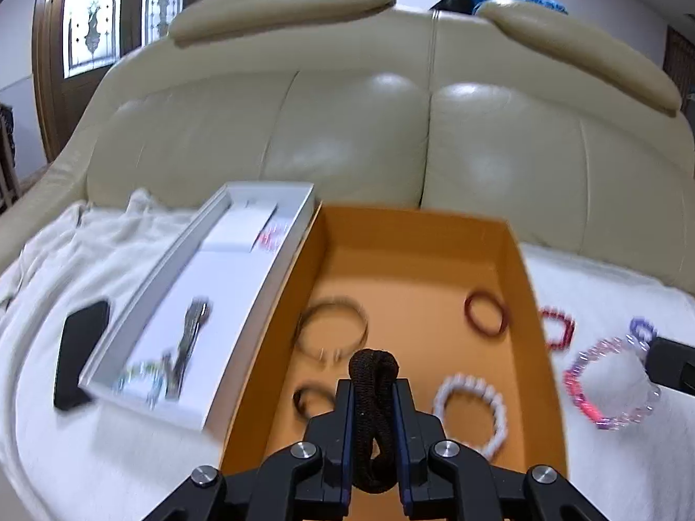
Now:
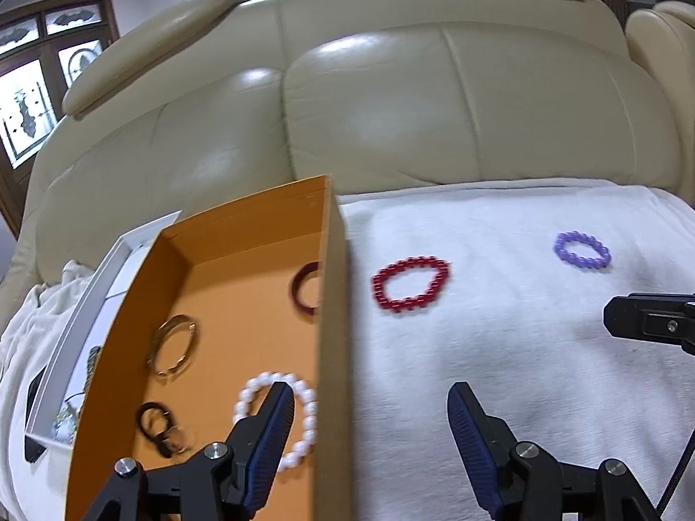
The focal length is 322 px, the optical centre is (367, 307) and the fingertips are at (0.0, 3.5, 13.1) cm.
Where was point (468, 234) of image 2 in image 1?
[576, 301]
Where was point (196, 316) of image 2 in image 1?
[362, 307]
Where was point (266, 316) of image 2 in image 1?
[439, 326]
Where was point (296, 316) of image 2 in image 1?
[471, 334]
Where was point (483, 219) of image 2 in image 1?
[583, 290]
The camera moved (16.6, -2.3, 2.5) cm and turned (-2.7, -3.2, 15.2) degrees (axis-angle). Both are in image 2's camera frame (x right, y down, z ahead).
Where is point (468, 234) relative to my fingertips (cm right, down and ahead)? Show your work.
Match in image 1: (576, 301)
Lens distortion: too large to triangulate
Depth by eye: about 29.5 cm
Right of the camera: about 9.8 cm
Down from the camera: about -7.0 cm
From the fingertips = (right, down, depth) - fingertips = (9.8, -7.0, 29.5) - (0.0, 3.5, 13.1) = (9.8, -10.5, 16.4) cm
Is that point where the fingertips would close? no
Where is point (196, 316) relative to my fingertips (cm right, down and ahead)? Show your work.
Match in image 1: (362, 307)
Lens distortion: too large to triangulate
Depth by eye: about 27.9 cm
Right of the camera: about -16.5 cm
Down from the camera: about 0.9 cm
From the fingertips = (right, down, depth) - fingertips = (-16.5, 0.9, 27.9) - (0.0, 3.5, 13.1) = (-16.5, -2.6, 14.8) cm
Is that point where the fingertips would close? no
